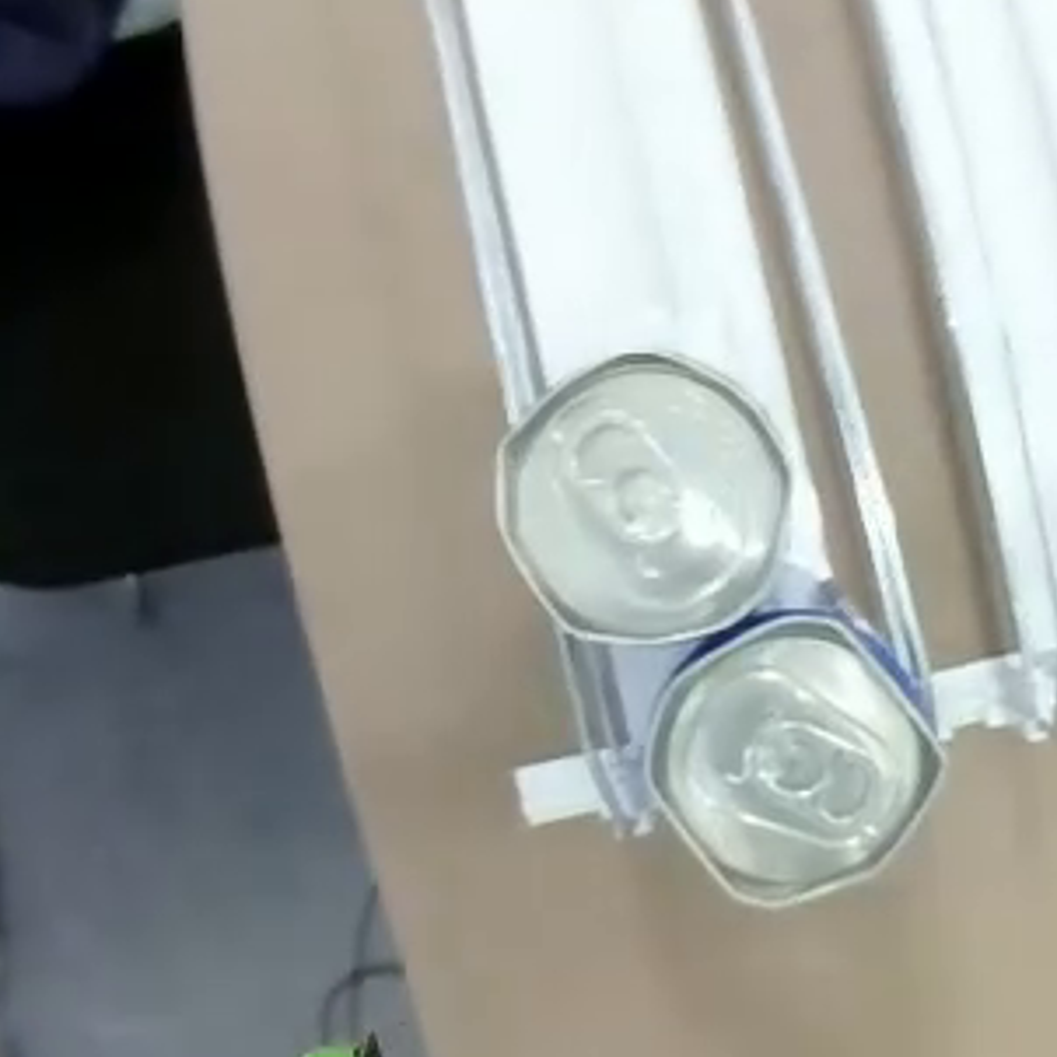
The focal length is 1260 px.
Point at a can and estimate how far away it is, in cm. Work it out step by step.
Pixel: (642, 477)
Edges: (498, 498), (789, 498)
Span in pixels = 789 − 498 = 291 px
Real span ≈ 5.0 cm
Distance from the camera = focal length × real span / span in pixels = 1260 × 5.0 / 291 = 21.6 cm
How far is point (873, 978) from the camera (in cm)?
37.6
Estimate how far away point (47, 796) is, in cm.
130.6
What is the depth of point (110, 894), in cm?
132.1
